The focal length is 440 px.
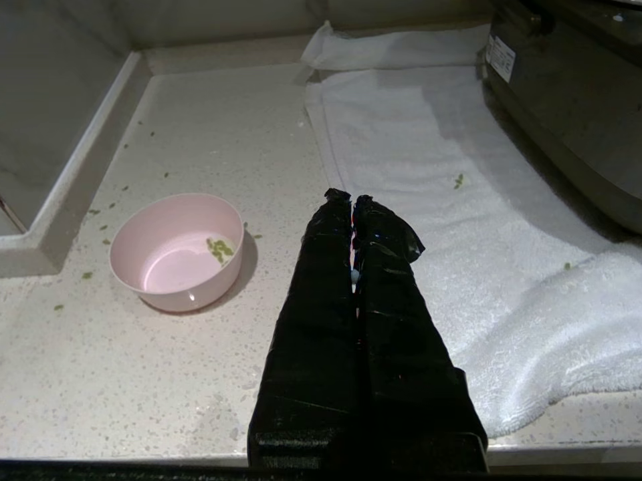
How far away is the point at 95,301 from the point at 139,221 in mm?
83

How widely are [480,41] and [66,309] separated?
61.4 cm

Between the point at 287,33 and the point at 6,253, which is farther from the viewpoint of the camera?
the point at 287,33

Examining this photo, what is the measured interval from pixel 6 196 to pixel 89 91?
0.211m

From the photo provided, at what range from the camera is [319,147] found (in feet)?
1.726

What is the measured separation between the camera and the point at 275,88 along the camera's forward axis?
0.626m

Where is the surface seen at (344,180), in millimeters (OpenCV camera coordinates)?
(24, -65, 481)

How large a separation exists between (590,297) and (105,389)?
1.266ft

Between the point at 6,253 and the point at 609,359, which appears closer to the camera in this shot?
the point at 609,359

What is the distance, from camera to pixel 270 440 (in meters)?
0.067

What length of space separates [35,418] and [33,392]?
2.3 cm

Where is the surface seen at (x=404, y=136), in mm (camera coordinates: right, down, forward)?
(97, -122, 525)

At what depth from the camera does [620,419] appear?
11.88 inches

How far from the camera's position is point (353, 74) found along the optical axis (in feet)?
2.005

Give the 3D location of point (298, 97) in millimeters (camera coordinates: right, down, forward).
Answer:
(-32, -195, 605)

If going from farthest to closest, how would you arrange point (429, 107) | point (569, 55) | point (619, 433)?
1. point (429, 107)
2. point (569, 55)
3. point (619, 433)

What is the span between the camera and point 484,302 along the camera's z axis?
0.363 meters

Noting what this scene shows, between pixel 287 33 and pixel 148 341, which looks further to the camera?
pixel 287 33

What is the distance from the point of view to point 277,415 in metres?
0.070

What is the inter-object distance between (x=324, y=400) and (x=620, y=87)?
354mm

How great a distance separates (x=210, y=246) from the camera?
422 mm

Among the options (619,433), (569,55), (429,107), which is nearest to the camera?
(619,433)

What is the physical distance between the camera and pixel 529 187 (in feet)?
1.464
